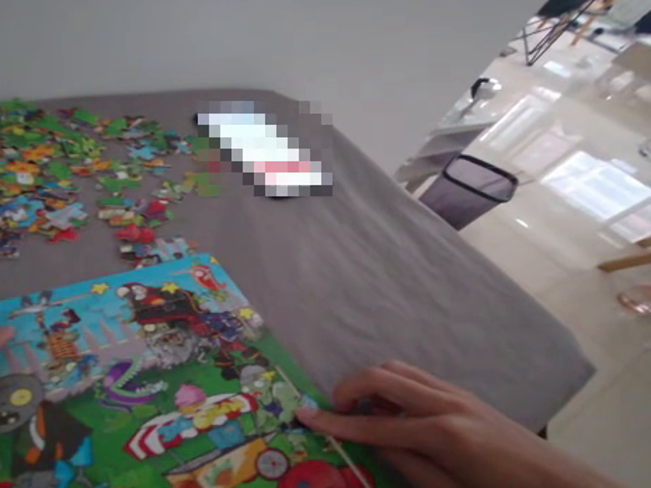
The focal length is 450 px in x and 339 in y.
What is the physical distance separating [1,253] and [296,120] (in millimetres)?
356

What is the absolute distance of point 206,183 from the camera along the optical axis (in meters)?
0.391

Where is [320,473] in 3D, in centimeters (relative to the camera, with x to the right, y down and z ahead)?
(-0.5, 16.9, 25.2)

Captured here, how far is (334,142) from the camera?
1.639 ft

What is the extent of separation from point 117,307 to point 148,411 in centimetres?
8.8

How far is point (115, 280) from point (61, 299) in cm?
3.8

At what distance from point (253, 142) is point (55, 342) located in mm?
311

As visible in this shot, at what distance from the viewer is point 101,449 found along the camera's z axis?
0.700ft

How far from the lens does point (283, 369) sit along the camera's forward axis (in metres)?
0.289

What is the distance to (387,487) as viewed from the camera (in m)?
0.260

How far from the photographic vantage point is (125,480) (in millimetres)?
209

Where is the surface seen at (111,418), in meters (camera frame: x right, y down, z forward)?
(-0.116, 0.126, 0.225)

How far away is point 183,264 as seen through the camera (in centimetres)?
32.0

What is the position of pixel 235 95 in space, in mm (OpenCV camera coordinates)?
(-103, -222, 494)

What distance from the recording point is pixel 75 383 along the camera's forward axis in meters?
0.230

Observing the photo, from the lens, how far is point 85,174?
1.122 ft

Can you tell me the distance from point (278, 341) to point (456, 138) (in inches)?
52.88
